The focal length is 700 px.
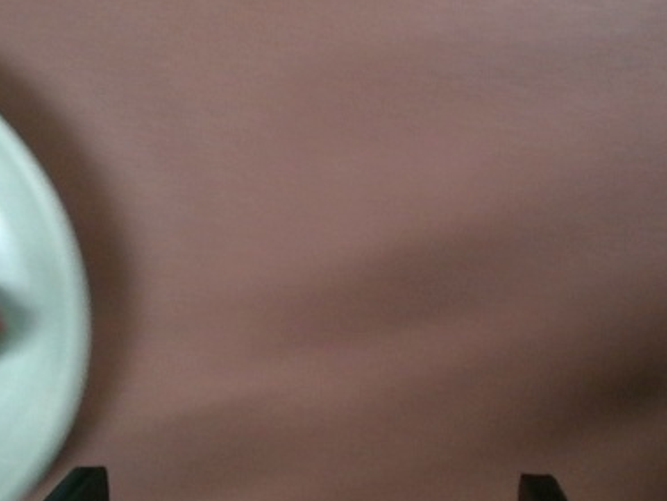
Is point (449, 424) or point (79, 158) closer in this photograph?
point (79, 158)

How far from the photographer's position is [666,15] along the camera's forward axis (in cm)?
26.0

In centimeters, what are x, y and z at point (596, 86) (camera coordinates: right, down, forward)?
(10.1, -6.3, 26.3)

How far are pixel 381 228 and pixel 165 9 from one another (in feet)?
0.366

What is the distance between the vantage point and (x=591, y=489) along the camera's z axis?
0.956 feet

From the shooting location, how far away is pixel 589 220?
27.2 centimetres

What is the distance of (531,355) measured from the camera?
27.9 centimetres

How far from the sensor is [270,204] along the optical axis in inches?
10.33

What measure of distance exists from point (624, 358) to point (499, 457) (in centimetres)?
6.6

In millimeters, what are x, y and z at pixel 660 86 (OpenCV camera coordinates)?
(128, -64, 265)

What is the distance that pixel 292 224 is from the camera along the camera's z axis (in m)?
0.264

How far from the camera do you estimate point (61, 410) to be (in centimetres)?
24.7

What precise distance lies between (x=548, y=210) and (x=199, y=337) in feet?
0.474

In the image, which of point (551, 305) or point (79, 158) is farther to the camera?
point (551, 305)

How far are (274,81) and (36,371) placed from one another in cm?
13.6

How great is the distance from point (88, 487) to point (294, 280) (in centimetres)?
13.6

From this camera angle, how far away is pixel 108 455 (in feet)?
0.900

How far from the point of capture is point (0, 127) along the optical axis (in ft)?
0.736

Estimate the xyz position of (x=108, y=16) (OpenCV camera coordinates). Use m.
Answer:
(-0.080, -0.083, 0.247)

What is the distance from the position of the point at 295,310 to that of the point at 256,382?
3.3 centimetres

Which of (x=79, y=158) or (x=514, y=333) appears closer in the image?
(x=79, y=158)
